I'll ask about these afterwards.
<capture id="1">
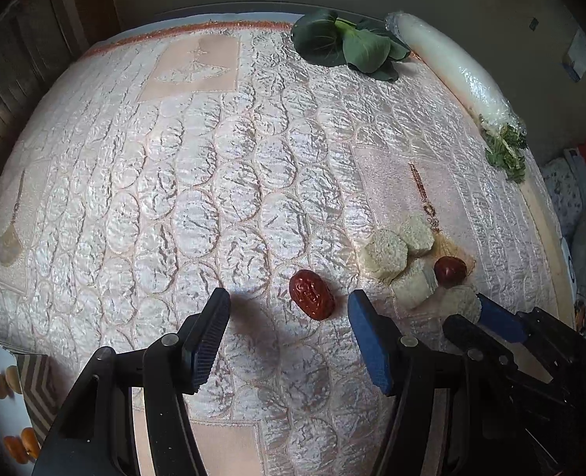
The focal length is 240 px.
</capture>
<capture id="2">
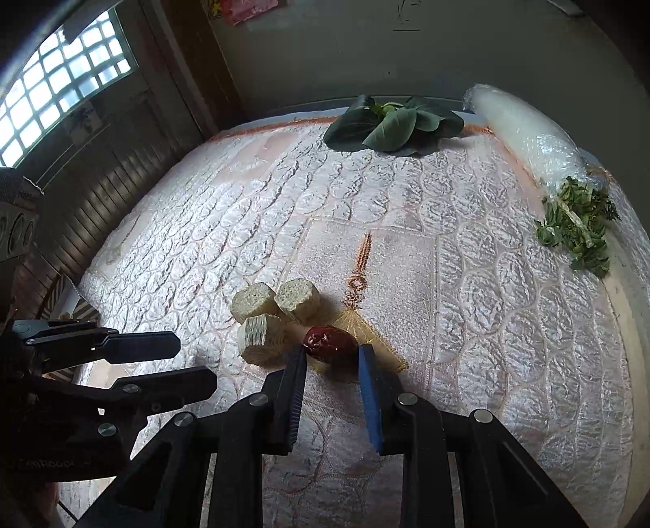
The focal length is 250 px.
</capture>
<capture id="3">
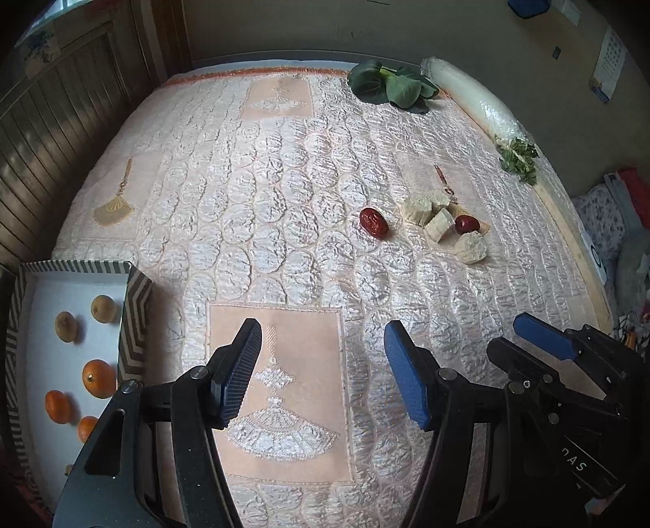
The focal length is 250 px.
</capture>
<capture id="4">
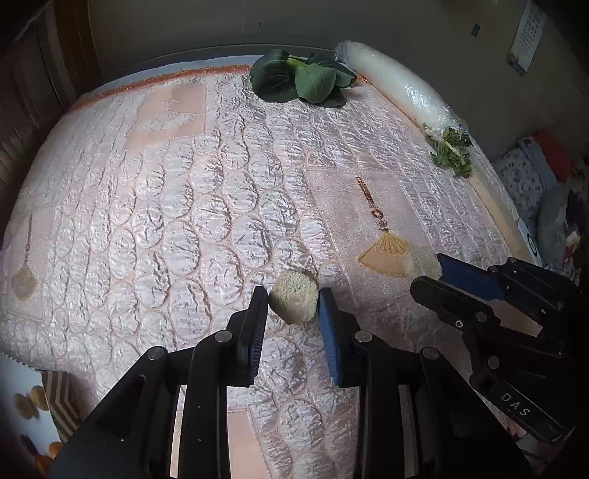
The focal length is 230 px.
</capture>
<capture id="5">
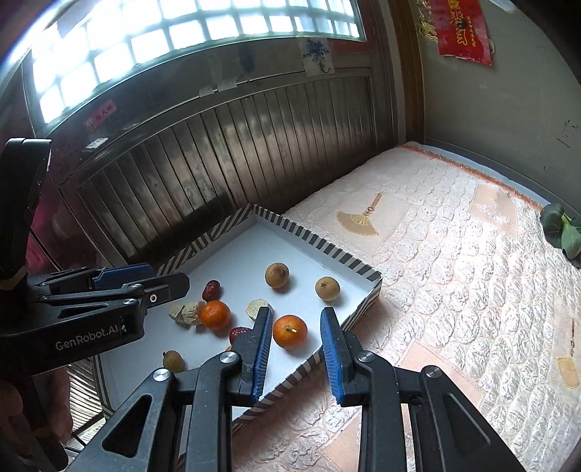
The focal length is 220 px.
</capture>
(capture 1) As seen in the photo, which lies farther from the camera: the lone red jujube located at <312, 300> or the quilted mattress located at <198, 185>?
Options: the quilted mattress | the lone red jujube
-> the quilted mattress
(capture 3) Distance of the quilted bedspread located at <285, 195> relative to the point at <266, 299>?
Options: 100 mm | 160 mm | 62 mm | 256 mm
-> 100 mm
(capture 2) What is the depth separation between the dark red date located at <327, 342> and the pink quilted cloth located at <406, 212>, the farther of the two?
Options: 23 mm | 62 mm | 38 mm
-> 62 mm
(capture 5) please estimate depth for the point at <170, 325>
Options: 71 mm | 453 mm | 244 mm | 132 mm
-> 244 mm
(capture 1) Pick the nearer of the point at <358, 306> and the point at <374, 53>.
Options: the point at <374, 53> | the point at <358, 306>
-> the point at <358, 306>
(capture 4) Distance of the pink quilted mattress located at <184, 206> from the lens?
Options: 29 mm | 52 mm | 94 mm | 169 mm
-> 169 mm
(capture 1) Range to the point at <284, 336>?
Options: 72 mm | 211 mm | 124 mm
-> 124 mm
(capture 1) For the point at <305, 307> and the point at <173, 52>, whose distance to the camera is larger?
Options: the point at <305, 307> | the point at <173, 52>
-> the point at <173, 52>
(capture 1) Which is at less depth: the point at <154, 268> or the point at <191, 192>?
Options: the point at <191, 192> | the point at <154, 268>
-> the point at <154, 268>
